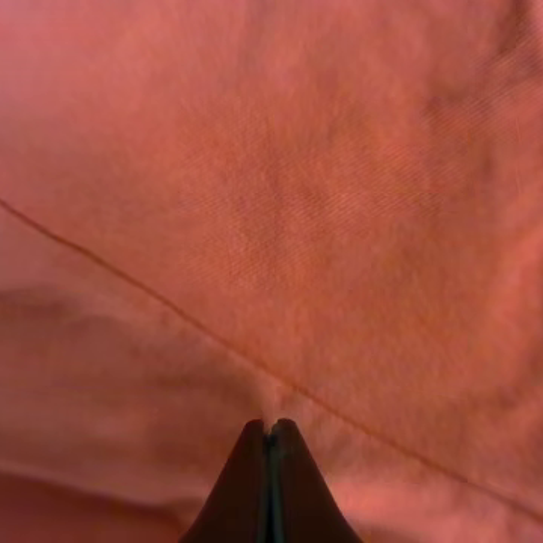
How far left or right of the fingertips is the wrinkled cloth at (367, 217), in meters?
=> 0.020 meters to the right
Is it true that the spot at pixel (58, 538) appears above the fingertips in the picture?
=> no
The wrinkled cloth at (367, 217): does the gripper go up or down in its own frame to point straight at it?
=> up
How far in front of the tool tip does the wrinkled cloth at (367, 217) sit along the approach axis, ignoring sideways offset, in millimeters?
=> roughly 28 millimeters
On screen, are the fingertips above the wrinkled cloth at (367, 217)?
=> no
